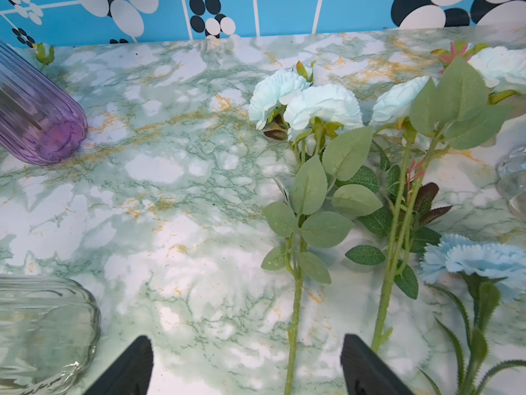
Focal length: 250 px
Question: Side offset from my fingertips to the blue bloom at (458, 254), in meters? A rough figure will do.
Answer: 0.16 m right

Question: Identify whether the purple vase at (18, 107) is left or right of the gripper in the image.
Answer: left

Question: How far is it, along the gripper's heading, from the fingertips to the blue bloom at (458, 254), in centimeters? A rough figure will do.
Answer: 9 cm

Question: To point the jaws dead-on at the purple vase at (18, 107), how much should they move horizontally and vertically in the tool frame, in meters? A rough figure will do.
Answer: 0.27 m left and 0.05 m up

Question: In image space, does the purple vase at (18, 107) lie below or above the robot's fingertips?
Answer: above

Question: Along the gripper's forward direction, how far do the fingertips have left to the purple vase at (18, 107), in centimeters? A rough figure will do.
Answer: 25 cm

